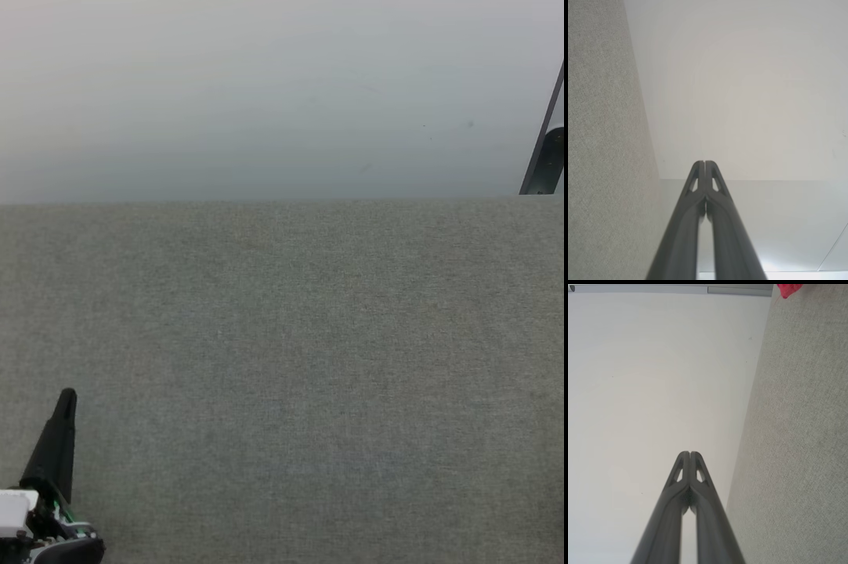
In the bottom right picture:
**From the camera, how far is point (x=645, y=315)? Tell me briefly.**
Looking through the camera, point (x=645, y=315) is about 47.4 cm away.

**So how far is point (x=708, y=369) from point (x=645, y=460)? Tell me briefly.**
The distance of point (x=708, y=369) from point (x=645, y=460) is about 34.3 cm.

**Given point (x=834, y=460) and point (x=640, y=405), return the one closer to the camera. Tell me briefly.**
Comparing point (x=834, y=460) and point (x=640, y=405), the smaller distance from the camera belongs to point (x=834, y=460).

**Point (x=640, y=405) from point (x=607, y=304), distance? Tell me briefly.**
As the crow flies, point (x=640, y=405) to point (x=607, y=304) is 27.2 cm.

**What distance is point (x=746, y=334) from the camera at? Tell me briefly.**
The distance between the lens and point (x=746, y=334) is 52.8 cm.

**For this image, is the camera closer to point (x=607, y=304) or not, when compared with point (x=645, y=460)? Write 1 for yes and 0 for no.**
1

